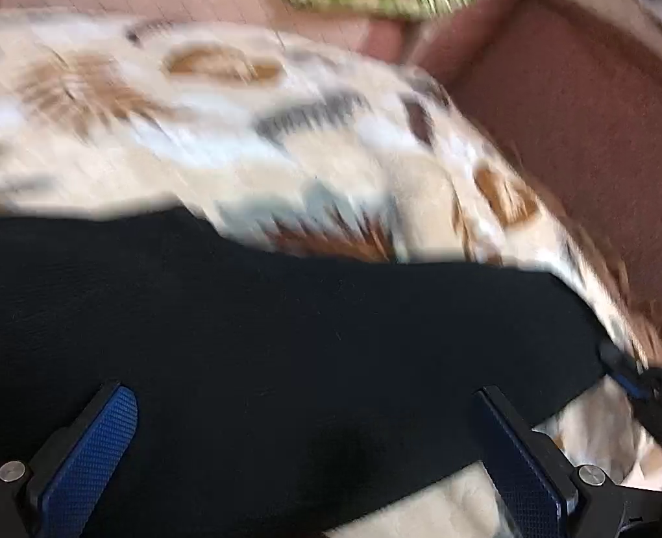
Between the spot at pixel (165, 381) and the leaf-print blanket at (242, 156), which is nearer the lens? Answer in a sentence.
Of the leaf-print blanket at (242, 156) and the spot at pixel (165, 381), the one in front from the camera's view is the spot at pixel (165, 381).
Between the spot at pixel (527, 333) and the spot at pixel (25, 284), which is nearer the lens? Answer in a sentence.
Of the spot at pixel (25, 284) and the spot at pixel (527, 333), the one in front from the camera's view is the spot at pixel (25, 284).
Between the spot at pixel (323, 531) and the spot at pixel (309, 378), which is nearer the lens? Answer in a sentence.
Of the spot at pixel (309, 378) and the spot at pixel (323, 531), the one in front from the camera's view is the spot at pixel (323, 531).
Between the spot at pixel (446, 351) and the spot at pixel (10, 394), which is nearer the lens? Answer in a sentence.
Of the spot at pixel (10, 394) and the spot at pixel (446, 351), the one in front from the camera's view is the spot at pixel (10, 394).
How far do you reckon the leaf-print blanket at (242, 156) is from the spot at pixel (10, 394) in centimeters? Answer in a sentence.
The segment joining the leaf-print blanket at (242, 156) and the spot at pixel (10, 394) has a length of 21.2 centimeters.
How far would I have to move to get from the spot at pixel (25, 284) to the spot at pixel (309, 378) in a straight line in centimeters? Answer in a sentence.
The estimated distance from the spot at pixel (309, 378) to the spot at pixel (25, 284) is 11.6 centimeters.
